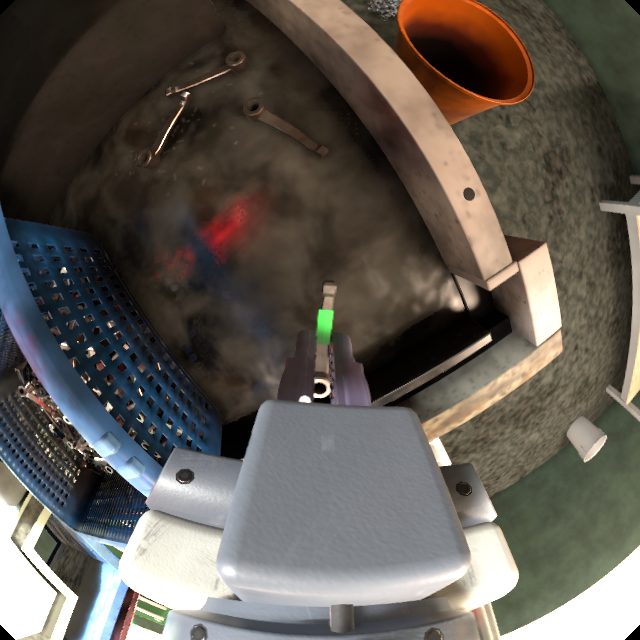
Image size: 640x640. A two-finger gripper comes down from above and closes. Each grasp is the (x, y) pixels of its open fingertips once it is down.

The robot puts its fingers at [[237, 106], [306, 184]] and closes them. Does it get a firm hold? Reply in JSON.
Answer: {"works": false, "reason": "slips"}

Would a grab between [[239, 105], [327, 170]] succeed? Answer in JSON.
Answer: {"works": true}

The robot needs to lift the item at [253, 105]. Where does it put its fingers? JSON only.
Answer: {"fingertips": [[254, 93], [327, 169]]}

